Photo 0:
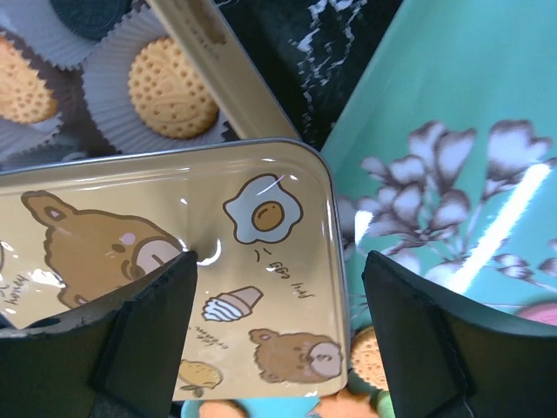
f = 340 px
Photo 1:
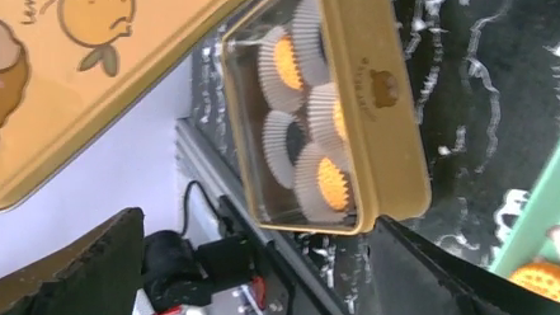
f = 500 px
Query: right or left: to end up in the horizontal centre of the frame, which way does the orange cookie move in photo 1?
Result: Left.
